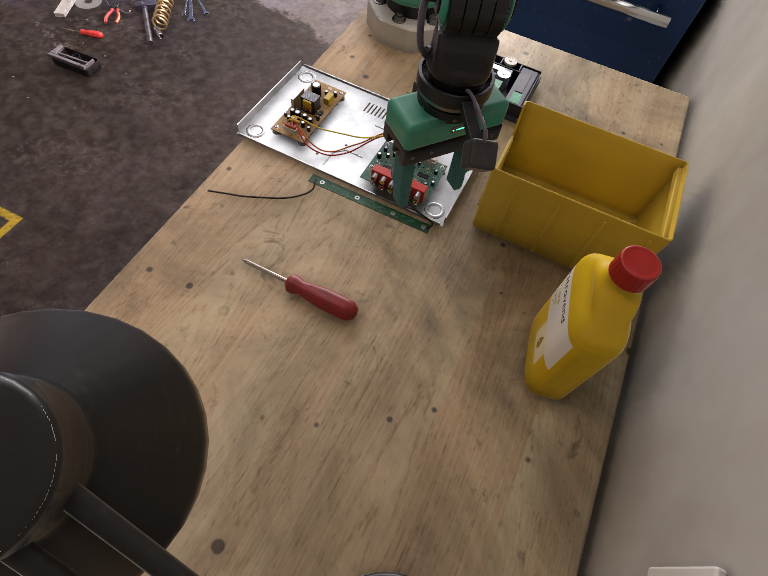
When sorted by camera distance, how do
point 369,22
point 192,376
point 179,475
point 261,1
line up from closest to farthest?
1. point 179,475
2. point 192,376
3. point 369,22
4. point 261,1

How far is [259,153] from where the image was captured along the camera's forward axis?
77.0 cm

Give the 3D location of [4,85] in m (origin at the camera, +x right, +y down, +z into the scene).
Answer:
(-1.569, -0.837, 2.032)

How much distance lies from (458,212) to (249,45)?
6.555 ft

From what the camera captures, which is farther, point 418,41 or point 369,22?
point 369,22

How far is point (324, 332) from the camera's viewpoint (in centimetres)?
62.8

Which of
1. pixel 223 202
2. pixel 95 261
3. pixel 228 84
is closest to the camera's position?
pixel 223 202

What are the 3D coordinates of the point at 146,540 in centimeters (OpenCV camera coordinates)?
(-7.5, 8.0, 15.6)

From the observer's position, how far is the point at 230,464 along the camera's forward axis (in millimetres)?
540

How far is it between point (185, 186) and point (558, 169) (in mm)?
1508

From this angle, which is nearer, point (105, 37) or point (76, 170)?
point (76, 170)

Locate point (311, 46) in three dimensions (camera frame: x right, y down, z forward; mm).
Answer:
(-344, -1146, 2332)

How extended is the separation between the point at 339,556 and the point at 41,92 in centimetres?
231.9

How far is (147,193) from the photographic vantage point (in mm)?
1823

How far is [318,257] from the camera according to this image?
0.684 metres

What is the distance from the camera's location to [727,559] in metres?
0.334

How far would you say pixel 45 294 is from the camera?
5.209ft

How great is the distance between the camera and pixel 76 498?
0.482 ft

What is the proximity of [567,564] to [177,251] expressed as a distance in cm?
60.4

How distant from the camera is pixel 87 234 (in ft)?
5.620

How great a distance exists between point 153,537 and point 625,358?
60.6cm

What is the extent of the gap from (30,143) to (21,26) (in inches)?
29.99

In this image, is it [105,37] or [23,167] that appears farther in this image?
[105,37]
